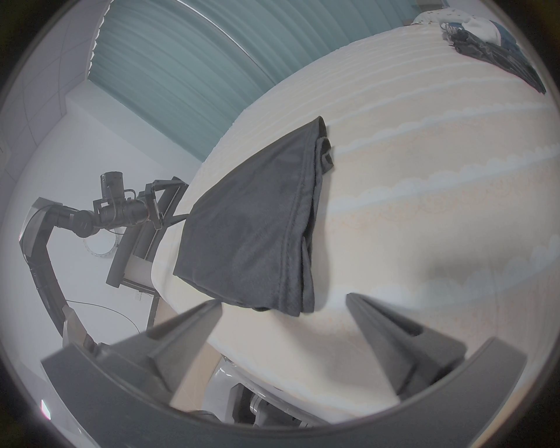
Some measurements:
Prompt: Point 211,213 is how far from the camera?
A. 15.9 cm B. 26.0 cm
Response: B. 26.0 cm

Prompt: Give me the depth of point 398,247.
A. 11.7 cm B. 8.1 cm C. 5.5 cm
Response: B. 8.1 cm

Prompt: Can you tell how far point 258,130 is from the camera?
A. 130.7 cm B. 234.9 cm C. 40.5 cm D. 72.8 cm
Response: C. 40.5 cm

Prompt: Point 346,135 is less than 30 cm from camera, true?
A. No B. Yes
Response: B. Yes

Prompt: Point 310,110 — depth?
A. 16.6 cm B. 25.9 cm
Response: B. 25.9 cm

